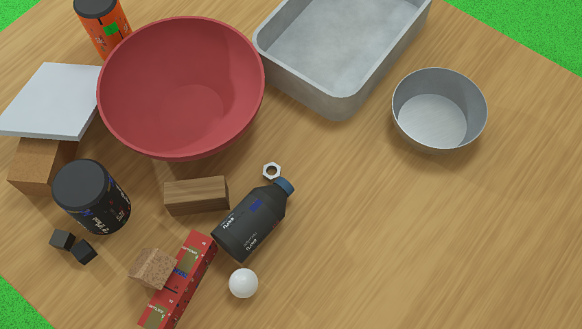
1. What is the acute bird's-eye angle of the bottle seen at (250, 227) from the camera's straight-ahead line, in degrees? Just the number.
43
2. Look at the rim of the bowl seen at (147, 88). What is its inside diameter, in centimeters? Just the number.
23.6
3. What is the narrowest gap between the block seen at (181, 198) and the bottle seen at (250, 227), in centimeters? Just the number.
1.5
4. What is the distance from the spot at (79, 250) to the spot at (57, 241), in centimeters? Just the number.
3.5
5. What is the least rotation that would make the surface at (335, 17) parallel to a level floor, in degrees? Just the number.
0
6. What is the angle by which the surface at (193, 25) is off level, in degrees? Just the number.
78
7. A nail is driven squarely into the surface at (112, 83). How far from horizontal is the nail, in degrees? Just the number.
24
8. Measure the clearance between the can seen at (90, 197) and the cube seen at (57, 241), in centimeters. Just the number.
1.8
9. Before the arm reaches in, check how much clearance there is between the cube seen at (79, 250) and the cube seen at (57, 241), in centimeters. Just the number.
1.0
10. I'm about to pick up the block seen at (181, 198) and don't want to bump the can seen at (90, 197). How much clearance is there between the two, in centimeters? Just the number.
5.9
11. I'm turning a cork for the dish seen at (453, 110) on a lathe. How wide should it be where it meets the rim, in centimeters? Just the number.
13.9
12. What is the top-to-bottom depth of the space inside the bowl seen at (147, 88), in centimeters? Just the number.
8.5
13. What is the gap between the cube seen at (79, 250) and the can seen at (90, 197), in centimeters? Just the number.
1.4
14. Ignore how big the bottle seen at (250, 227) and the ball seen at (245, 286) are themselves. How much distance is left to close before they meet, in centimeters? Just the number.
0.7
